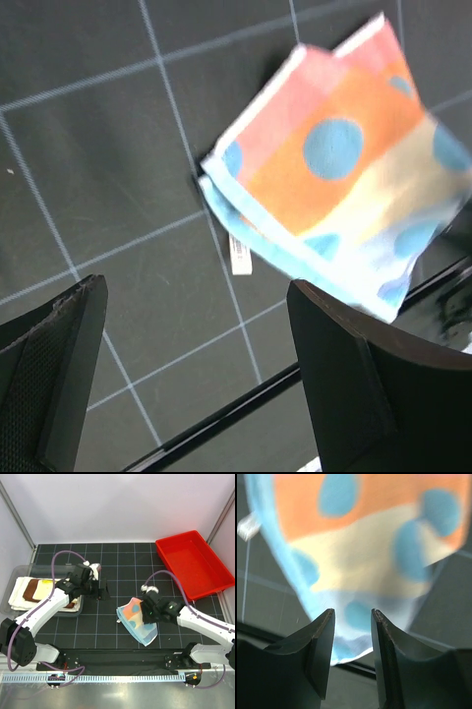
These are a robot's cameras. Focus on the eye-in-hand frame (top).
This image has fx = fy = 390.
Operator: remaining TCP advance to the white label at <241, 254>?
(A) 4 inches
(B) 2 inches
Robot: A
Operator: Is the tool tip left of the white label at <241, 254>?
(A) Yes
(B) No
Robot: A
